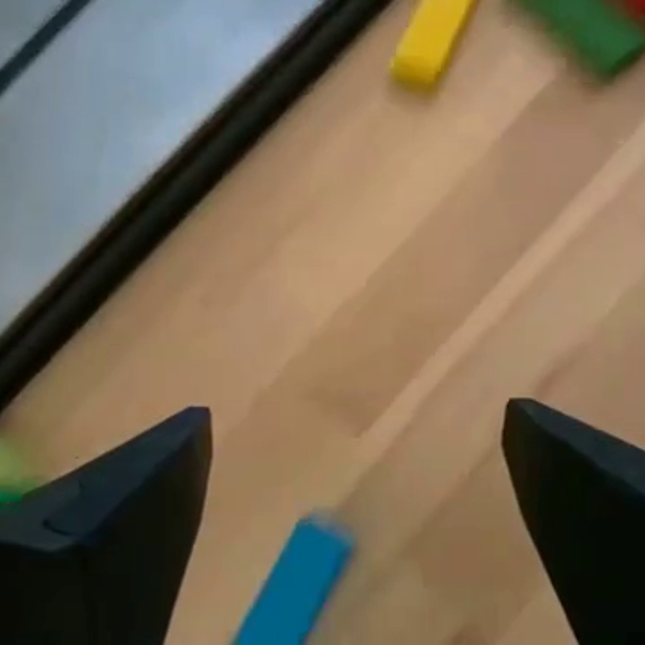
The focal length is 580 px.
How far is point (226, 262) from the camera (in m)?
0.306
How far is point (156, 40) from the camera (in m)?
1.288
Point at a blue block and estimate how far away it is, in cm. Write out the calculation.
Pixel: (318, 549)
Endpoints: (269, 574), (324, 604)
Span in pixels = √((324 - 269)² + (604 - 574)²) = 63 px
Actual span ≈ 2.6 cm
Distance from the camera = focal length × actual span / span in pixels = 580 × 2.6 / 63 = 23.9 cm
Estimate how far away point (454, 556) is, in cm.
24.7
